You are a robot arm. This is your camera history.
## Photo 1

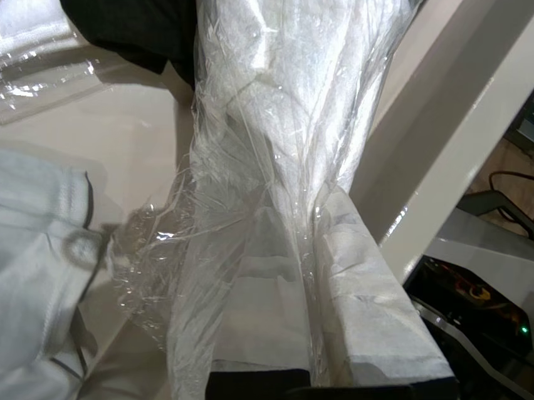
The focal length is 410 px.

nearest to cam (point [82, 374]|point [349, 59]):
point [349, 59]
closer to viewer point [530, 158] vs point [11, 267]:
point [11, 267]
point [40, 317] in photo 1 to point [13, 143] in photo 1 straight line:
130 mm
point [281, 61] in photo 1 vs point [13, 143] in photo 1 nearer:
point [281, 61] in photo 1
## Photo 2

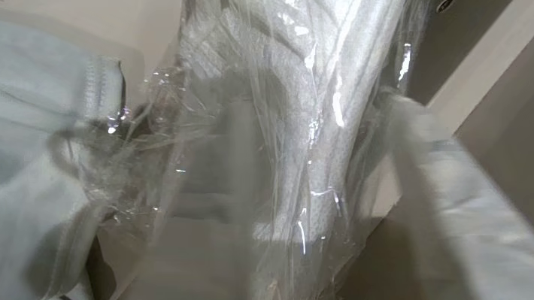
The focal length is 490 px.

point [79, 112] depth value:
265 mm
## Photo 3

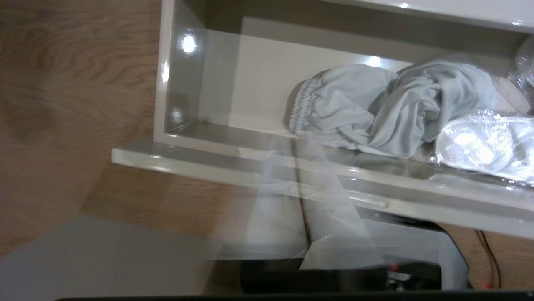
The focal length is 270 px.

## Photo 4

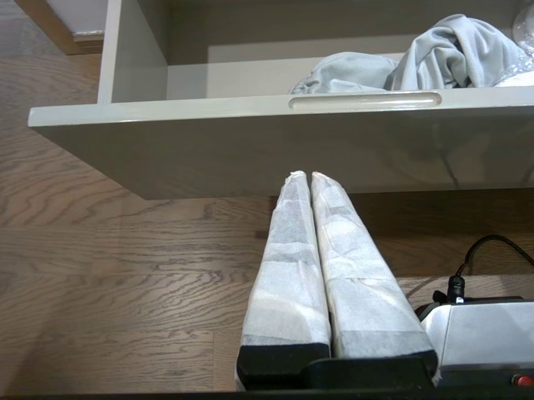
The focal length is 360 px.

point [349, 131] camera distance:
319 mm
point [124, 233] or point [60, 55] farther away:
point [60, 55]
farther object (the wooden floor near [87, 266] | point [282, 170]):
the wooden floor near [87, 266]
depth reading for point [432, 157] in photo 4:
371 mm
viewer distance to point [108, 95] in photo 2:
273 mm
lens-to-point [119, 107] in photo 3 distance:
940 mm
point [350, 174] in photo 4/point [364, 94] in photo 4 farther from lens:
point [350, 174] in photo 4
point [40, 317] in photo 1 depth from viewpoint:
287 mm
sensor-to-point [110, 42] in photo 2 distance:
289 mm
